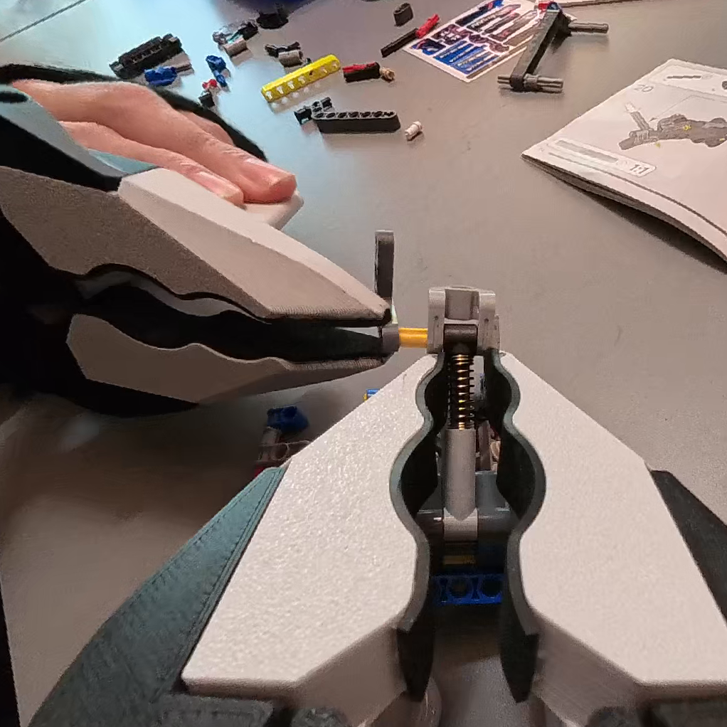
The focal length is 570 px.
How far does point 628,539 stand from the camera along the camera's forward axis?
0.074m

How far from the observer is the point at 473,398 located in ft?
0.454

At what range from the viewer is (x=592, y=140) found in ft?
0.882

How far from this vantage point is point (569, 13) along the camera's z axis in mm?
362

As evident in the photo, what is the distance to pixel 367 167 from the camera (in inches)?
12.85

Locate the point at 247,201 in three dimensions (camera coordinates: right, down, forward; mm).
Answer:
(-29, -44, 173)

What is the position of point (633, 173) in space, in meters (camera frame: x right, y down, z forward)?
(0.119, -0.082, 0.237)

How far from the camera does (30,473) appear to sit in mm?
264

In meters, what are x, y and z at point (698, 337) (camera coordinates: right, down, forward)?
(0.120, -0.010, 0.186)

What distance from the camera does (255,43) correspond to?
1.605 ft

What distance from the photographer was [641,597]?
0.065 metres

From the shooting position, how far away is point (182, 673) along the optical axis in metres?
0.066
